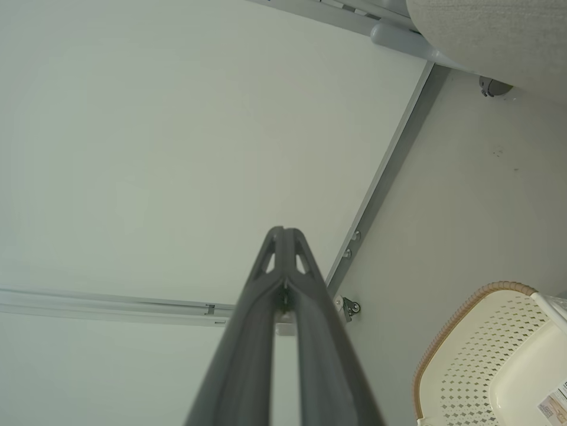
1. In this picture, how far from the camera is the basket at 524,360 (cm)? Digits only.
44.5
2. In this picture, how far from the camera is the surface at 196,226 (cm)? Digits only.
88.7
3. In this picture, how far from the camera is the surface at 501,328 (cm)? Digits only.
43.0
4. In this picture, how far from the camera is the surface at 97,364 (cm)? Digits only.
81.4
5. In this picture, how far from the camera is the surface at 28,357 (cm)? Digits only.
78.2
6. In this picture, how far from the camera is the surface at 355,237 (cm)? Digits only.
104.3
